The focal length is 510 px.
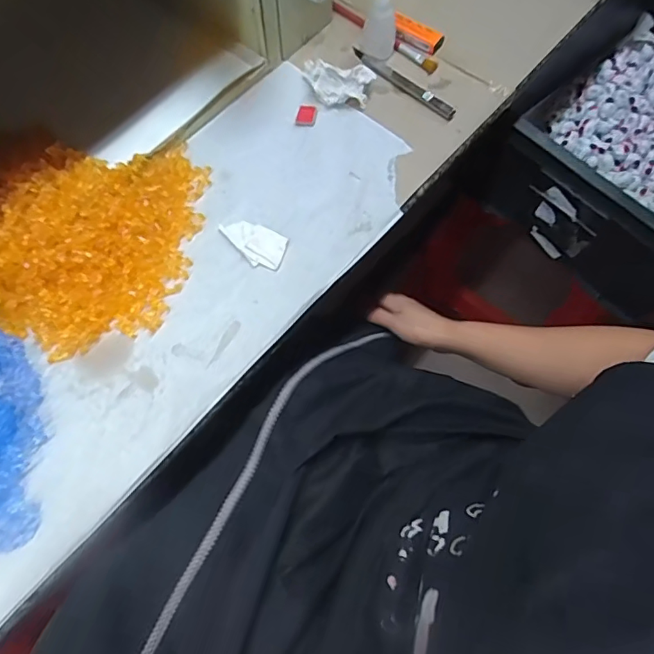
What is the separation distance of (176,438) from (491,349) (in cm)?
32.6

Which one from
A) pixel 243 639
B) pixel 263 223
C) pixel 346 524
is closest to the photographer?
pixel 243 639

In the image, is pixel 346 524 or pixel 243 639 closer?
pixel 243 639

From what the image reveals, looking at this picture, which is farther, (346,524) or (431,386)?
(431,386)

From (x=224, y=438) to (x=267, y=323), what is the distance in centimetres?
12.8

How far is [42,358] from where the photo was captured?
0.421 metres

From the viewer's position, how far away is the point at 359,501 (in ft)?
1.427

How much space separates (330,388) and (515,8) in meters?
0.844

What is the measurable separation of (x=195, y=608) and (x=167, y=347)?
8.15 inches

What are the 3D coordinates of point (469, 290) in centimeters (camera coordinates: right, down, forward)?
(28.7, -7.3, 102.2)

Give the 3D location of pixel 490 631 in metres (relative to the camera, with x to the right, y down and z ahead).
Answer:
(0.074, 0.138, 0.230)

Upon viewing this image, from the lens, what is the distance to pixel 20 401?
1.284 feet

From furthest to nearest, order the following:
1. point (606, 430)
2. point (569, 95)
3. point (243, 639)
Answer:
point (569, 95)
point (243, 639)
point (606, 430)

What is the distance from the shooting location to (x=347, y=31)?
56.9 cm

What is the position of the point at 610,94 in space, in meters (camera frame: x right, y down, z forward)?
(0.435, -0.357, 0.777)

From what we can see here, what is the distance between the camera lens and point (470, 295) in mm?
1027

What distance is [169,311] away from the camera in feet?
1.436

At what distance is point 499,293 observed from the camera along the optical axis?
3.224 ft

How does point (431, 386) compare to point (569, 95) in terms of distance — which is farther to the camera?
point (569, 95)

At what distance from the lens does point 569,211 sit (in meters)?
0.614

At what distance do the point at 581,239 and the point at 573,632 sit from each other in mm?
555

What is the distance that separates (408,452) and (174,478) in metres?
0.214

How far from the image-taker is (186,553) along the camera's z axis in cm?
42.8
